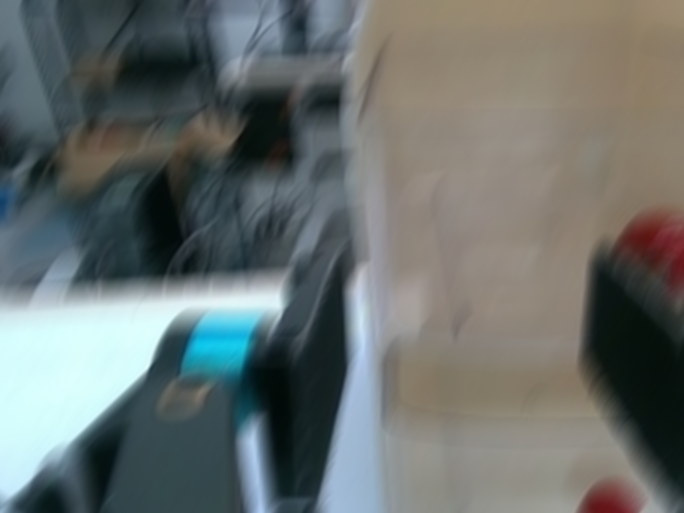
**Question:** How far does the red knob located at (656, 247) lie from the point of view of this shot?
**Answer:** About 3.5 inches.

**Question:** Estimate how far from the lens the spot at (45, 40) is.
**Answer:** About 109.0 inches.

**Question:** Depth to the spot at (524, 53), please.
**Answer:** About 10.0 inches.

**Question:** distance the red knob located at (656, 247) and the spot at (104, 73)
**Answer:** About 118.1 inches.

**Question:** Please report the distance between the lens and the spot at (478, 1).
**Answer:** About 9.7 inches.

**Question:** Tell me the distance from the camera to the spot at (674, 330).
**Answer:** About 2.7 inches.

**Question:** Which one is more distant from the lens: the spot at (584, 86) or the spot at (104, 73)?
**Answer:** The spot at (104, 73).

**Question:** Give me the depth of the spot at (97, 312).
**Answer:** About 15.0 inches.

